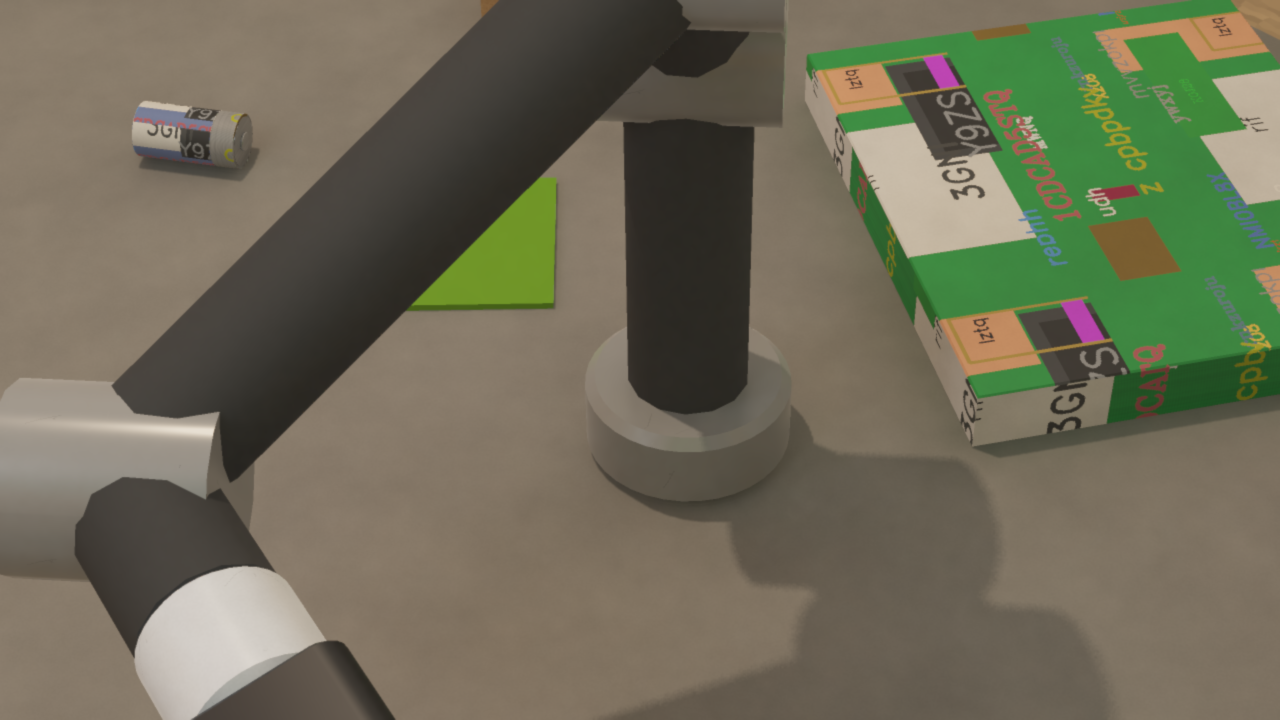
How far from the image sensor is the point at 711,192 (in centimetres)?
84.1

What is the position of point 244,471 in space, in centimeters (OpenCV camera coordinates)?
(-12.5, 3.5, 73.5)

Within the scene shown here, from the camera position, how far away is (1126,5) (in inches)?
46.71

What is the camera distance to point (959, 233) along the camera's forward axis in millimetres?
1005

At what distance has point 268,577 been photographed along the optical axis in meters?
0.674

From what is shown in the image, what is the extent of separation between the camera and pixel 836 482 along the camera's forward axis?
0.932 m

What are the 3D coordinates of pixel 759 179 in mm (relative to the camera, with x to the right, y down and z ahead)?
(55, -84, 1081)

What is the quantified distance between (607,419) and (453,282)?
141 millimetres

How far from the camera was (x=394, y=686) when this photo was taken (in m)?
0.856

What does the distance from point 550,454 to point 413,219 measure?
25.1cm

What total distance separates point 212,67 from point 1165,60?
0.463 m

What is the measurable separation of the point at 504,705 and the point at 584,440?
0.465 ft

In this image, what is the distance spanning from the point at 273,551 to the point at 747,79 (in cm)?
27.1

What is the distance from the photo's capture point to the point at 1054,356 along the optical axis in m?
0.945

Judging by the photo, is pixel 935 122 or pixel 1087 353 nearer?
pixel 1087 353

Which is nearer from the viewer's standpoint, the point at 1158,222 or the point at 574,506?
the point at 574,506

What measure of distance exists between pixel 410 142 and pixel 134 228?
1.253 ft

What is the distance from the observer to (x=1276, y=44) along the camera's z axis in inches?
45.63

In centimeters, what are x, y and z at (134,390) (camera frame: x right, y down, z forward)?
(-15.5, 0.9, 71.2)

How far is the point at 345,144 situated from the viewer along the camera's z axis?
1.105m

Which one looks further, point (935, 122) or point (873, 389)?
point (935, 122)
